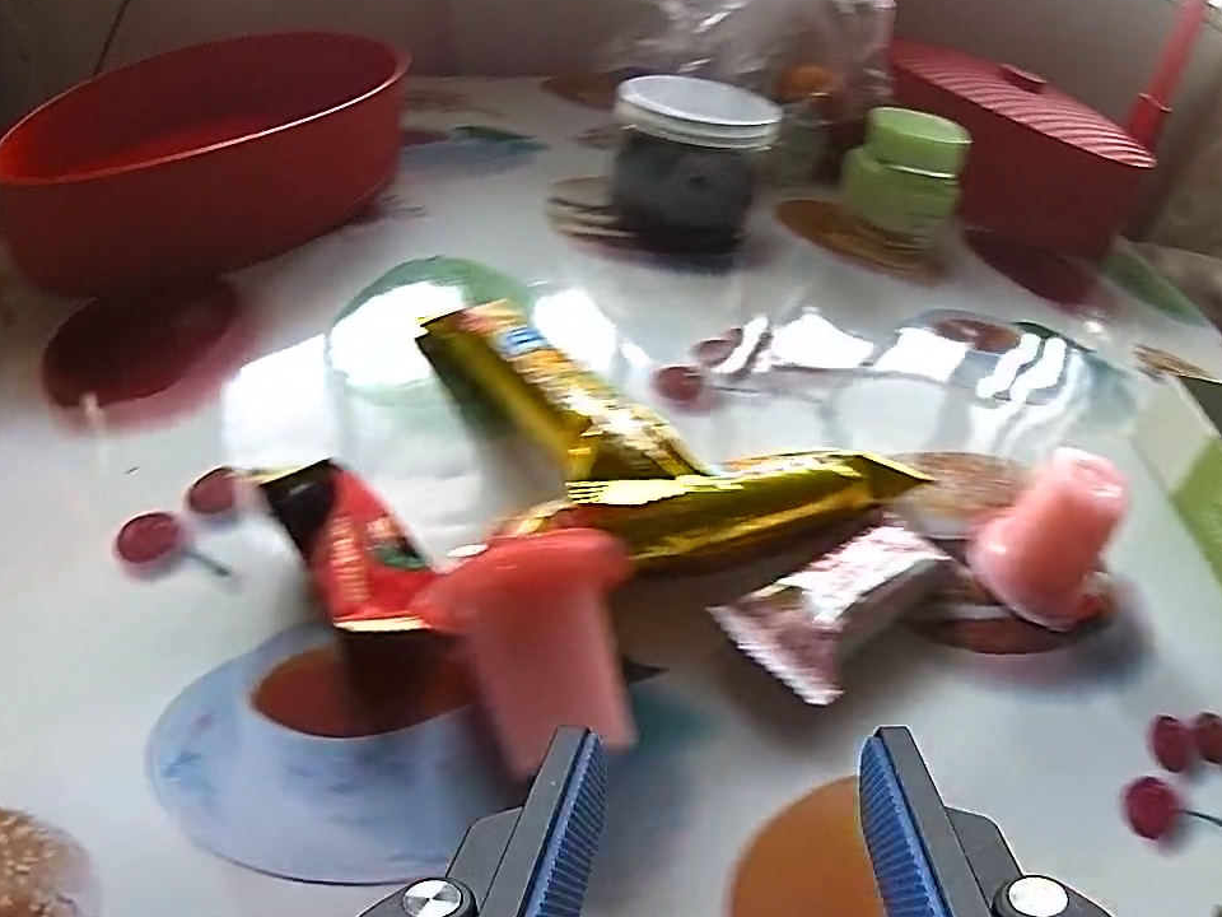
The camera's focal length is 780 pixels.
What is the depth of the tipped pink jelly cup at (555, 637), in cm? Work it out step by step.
Real span ≈ 4.7 cm
Edges: (502, 536), (614, 749)
Apparent span = √((614 − 502)² + (749 − 536)²) = 241 px
Distance from the camera = focal length × real span / apparent span = 780 × 4.7 / 241 = 15.2 cm
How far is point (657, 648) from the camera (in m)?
0.190
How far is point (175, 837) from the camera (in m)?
0.129
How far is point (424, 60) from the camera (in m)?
0.439
